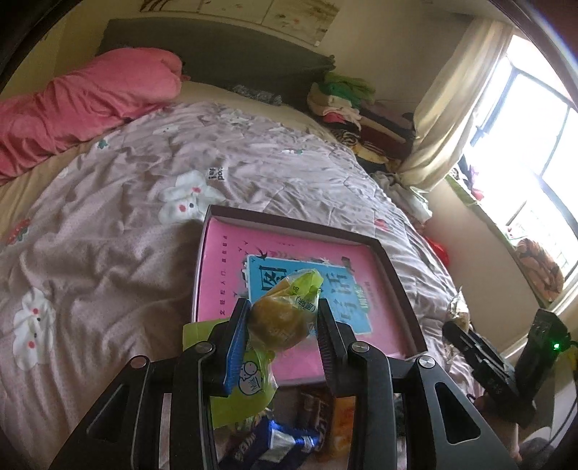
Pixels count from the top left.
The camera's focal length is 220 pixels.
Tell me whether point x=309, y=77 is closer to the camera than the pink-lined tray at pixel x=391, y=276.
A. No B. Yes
A.
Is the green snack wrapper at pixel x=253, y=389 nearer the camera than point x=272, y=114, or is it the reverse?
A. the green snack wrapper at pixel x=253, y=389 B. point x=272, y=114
A.
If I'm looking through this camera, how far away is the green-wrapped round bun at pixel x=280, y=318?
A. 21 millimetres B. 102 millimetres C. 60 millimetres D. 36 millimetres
B.
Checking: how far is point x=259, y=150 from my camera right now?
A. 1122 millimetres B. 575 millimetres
B.
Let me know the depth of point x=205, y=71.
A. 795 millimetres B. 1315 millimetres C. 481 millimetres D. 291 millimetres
B.
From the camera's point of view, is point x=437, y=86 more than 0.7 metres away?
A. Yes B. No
A.
